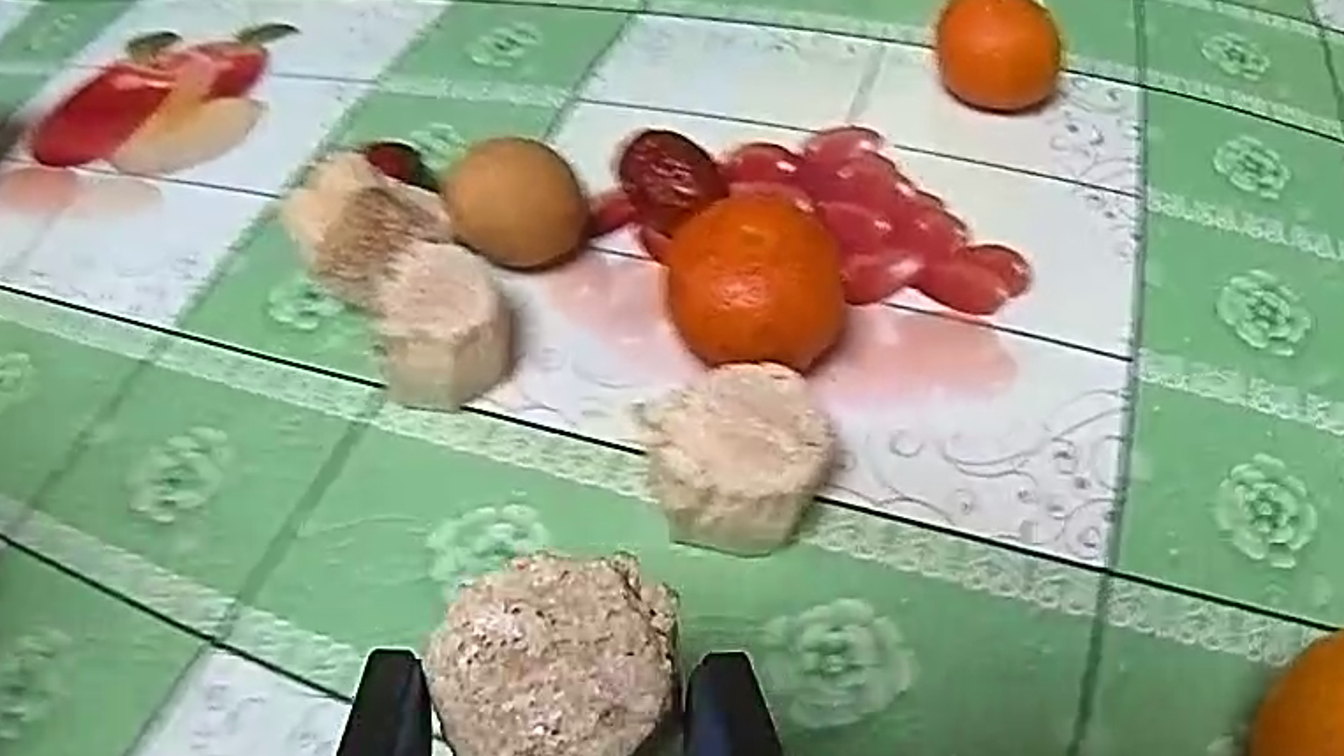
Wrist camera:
**Is the egg-like brown fruit near 516,203 narrow enough to fit between the fingers when they open to 5.3 cm?**
yes

**Toward the egg-like brown fruit near 516,203: does the beige cake chunk near 557,700 go closer to the camera or farther from the camera?**
farther

**To reach where the red date near 672,177 sits, must the beige cake chunk near 557,700 move closer to the camera or farther from the camera?**
farther

**Does the red date near 672,177 need to move down or up in the image so that it reaches the beige cake chunk near 557,700?**
down

**In the image, to move the egg-like brown fruit near 516,203 to the beige cake chunk near 557,700, is the direction down or up?**
down

